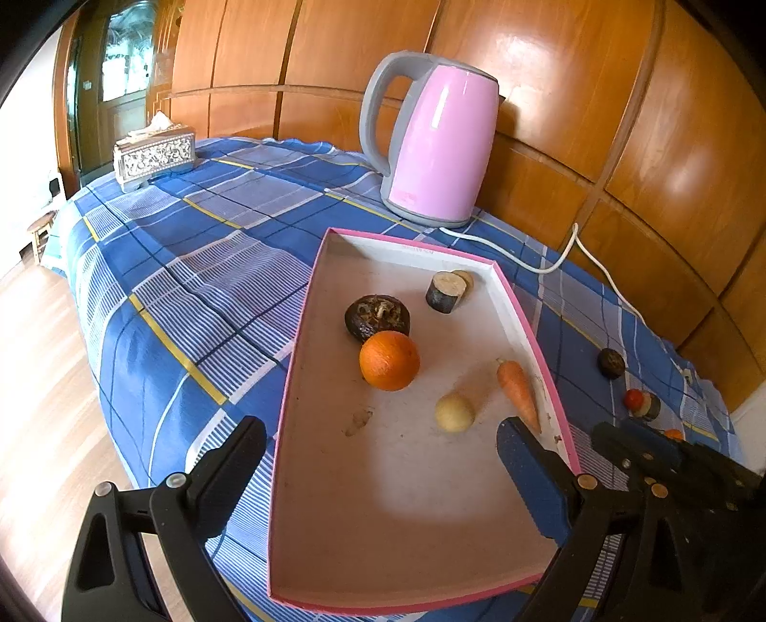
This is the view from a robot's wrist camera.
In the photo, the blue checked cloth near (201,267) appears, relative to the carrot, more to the left.
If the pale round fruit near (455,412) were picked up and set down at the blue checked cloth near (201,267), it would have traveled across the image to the left.
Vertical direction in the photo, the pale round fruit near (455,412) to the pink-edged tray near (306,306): up.
